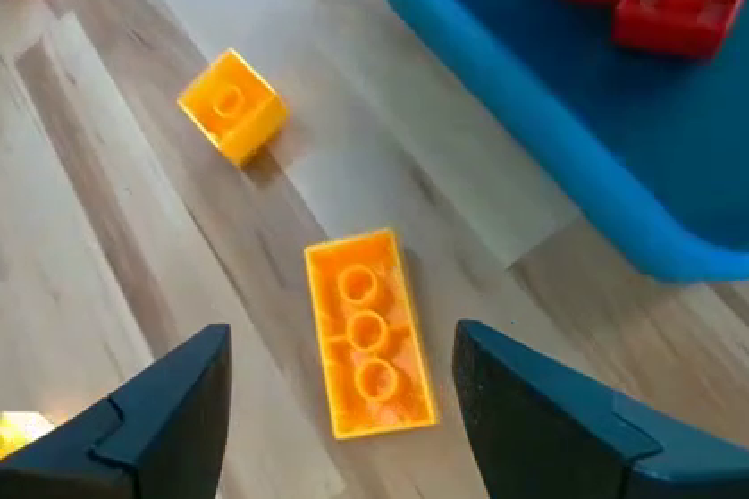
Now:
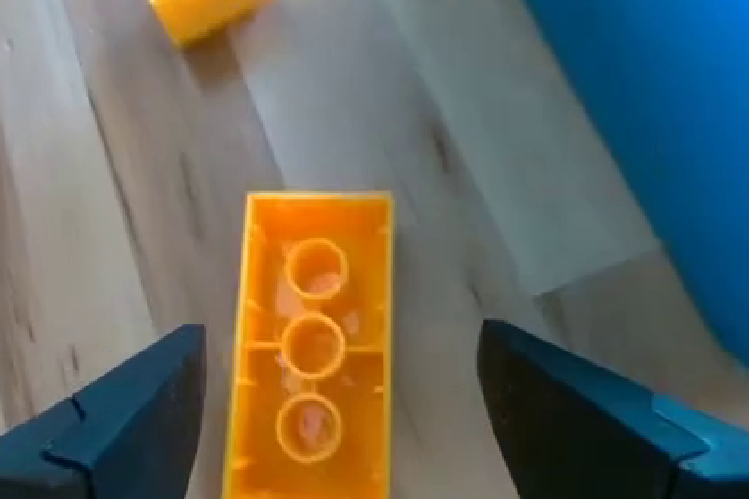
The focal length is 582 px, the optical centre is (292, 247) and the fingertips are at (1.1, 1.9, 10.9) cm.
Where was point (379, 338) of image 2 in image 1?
[406, 317]
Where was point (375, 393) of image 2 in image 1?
[410, 349]
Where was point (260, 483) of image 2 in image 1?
[355, 421]
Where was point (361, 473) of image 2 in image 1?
[413, 398]
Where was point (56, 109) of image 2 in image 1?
[170, 227]
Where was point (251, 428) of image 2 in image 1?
[341, 387]
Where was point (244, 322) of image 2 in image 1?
[321, 327]
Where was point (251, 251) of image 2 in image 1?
[315, 283]
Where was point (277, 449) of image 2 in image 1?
[360, 398]
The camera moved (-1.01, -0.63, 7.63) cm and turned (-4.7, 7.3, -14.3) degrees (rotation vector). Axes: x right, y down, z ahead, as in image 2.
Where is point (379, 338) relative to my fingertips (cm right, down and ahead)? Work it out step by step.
Same point in image 1: (406, 317)
Lens distortion: small
Corrected for the turn = (406, 317) rotated by (4.7, -7.3, 14.3) degrees = (316, 285)
Parallax in x = 316 - 379 = -63 px
Pixels from centre = 316 - 292 = 24 px
Depth = (focal length × move right - pixels from centre × move ahead) / parallax = (582 × (-1.01) - 24 × 7.63) / (-63) = (-587.82 - 183.12) / (-63) = -770.94 / (-63) = 12.2 cm
Right of the camera = (x - centre x) × depth / focal length = (379 - 292) × 12.2 / 582 = 1.8 cm
Down from the camera = (y - centre y) × depth / focal length = (338 - 247) × 12.2 / 582 = 1.9 cm
Offset = (right, down, depth) - fingertips = (1.8, 1.9, 12.2) - (1.1, 1.9, 10.9) = (0.7, 0.0, 1.3) cm
Between the fingers? maybe
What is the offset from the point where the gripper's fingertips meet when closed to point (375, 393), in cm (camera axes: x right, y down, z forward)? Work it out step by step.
Same point in image 1: (410, 349)
Lens distortion: small
Corrected for the turn = (410, 349) rotated by (4.7, -7.3, 14.3) degrees = (312, 316)
Parallax in y = 316 - 393 = -77 px
Pixels from centre = 316 - 247 = 69 px
Depth = (focal length × move down - pixels from centre × move ahead) / parallax = (582 × (-0.63) - 69 × 7.63) / (-77) = (-366.66 - 526.47) / (-77) = -893.13 / (-77) = 11.6 cm
Right of the camera = (x - centre x) × depth / focal length = (375 - 292) × 11.6 / 582 = 1.7 cm
Down from the camera = (y - centre y) × depth / focal length = (393 - 247) × 11.6 / 582 = 2.9 cm
Offset = (right, down, depth) - fingertips = (1.7, 2.9, 11.6) - (1.1, 1.9, 10.9) = (0.6, 1.0, 0.7) cm
Between the fingers? maybe
